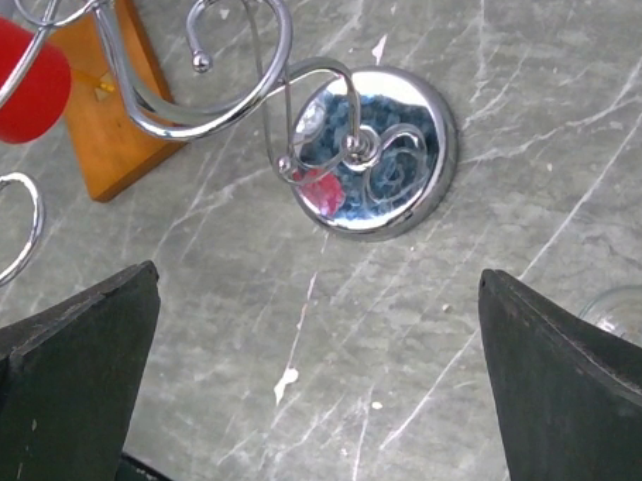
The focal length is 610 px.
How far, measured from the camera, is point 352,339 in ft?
1.66

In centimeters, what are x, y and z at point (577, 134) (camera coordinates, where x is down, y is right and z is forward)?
(-7.8, 19.0, 44.3)

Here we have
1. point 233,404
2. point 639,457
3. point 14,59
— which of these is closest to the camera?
point 639,457

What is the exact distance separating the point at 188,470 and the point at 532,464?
505 mm

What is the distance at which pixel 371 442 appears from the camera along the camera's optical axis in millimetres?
488

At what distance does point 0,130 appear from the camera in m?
0.43

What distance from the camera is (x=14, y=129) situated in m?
0.44

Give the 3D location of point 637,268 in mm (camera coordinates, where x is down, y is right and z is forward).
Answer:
(19, 219, 417)

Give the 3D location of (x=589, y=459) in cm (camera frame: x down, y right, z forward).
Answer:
(3.0, 3.7, 8.4)

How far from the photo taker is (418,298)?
483 mm

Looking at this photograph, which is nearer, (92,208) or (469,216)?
(469,216)

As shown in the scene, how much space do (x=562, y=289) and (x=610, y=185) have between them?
0.270 ft

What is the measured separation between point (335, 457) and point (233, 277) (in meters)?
0.18

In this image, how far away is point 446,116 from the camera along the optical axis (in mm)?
477

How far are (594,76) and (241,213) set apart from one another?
0.32 meters

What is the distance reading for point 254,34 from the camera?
57.3 centimetres

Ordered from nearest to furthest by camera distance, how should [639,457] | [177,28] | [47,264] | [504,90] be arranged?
[639,457] → [504,90] → [177,28] → [47,264]

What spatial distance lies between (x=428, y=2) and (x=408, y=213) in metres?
0.19

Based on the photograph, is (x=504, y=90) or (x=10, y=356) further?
(x=504, y=90)

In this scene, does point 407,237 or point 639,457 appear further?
point 407,237

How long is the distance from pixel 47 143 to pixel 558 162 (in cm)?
54.7

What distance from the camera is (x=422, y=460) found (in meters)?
0.47

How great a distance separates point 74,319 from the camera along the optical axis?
4.19 inches
